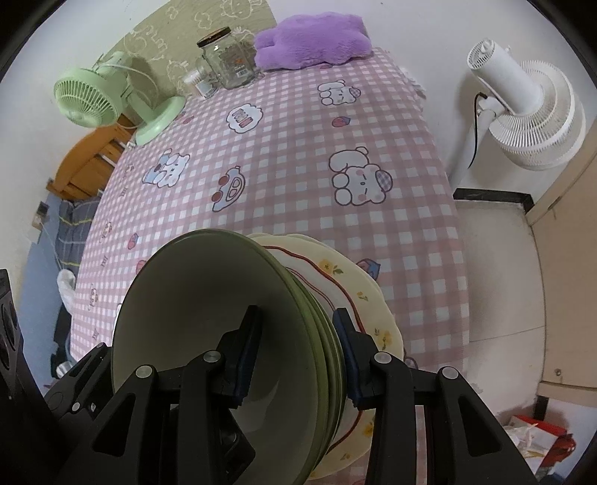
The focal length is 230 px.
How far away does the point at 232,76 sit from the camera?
349 mm

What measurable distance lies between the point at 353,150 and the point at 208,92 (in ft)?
1.274

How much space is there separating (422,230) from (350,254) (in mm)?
72

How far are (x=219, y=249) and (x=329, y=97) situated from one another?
1.020ft

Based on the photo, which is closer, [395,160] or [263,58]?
[395,160]

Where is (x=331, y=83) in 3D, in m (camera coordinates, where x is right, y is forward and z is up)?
(0.057, 0.296, 0.282)

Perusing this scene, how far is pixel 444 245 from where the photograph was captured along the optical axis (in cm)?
17.7

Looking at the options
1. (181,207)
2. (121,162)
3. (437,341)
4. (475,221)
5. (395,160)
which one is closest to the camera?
(437,341)

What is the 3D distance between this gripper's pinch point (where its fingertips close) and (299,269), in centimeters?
4.1

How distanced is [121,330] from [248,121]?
1.089 ft

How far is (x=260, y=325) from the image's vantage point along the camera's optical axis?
10.4cm

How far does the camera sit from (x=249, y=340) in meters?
0.088

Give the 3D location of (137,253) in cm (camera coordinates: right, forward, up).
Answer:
(-24.7, 29.6, 0.4)

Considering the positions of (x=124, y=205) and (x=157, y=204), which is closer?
(x=157, y=204)

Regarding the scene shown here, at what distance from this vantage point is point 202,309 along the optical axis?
0.123 metres

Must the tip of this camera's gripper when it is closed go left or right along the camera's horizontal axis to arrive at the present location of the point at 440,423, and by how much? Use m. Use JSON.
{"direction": "right", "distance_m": 0.045}

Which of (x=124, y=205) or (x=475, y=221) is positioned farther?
(x=475, y=221)

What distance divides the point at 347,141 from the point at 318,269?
177mm

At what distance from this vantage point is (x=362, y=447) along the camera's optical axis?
111 mm

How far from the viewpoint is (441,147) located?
0.589m

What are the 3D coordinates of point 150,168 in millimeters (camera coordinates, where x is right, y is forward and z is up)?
(-291, 369, 176)

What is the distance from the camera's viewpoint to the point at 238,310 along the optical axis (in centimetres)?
12.0

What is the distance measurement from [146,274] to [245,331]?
6.5cm

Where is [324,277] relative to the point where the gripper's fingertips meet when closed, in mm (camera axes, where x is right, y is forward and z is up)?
(17, 22, 22)

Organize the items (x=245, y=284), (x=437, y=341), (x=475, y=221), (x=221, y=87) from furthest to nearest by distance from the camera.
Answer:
(x=475, y=221) > (x=221, y=87) > (x=437, y=341) > (x=245, y=284)

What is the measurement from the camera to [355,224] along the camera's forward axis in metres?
0.209

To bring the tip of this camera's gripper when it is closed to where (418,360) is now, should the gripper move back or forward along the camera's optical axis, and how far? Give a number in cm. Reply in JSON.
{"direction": "forward", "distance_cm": 2.5}
